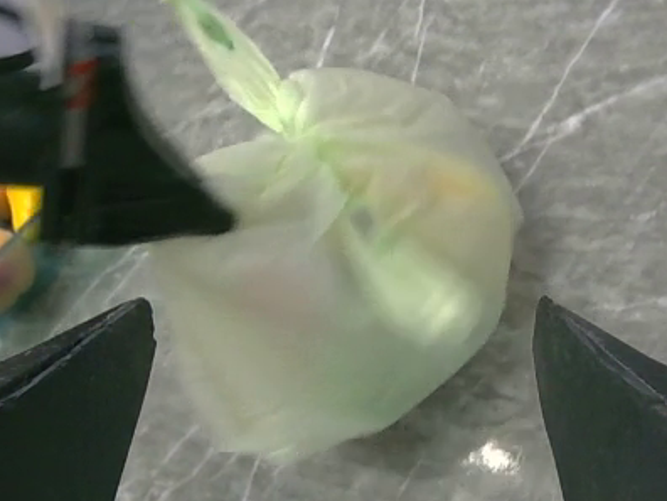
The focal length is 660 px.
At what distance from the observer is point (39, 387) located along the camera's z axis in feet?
0.329

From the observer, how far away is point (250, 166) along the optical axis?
0.389 m

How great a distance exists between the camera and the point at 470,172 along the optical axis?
1.323ft

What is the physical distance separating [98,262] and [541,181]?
425 millimetres

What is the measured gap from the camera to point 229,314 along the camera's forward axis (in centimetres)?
37.4

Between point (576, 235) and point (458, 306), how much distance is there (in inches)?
6.10

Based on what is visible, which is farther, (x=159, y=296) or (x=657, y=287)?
(x=159, y=296)

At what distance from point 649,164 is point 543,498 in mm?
250

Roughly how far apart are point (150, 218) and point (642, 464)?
0.297m

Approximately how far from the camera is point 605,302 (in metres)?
0.440

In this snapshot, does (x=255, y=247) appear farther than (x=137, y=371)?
Yes

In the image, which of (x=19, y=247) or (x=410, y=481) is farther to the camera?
(x=19, y=247)

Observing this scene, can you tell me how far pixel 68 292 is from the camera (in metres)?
0.655

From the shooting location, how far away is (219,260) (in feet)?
1.220

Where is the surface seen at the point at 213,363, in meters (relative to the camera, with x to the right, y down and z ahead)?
(-0.068, 0.064, 0.382)

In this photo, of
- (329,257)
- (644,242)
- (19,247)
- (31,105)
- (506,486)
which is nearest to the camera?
(31,105)

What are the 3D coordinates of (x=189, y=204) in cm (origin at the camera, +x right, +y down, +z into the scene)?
(-7.6, -2.4, 35.5)

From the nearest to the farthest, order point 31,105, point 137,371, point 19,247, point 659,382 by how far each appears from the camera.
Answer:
point 659,382
point 137,371
point 31,105
point 19,247

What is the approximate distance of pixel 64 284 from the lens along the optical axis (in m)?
0.662

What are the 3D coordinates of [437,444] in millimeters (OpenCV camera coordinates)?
(69, 129, 440)

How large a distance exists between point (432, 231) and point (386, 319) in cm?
5.8

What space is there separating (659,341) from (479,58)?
0.302 m

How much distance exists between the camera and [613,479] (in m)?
0.099
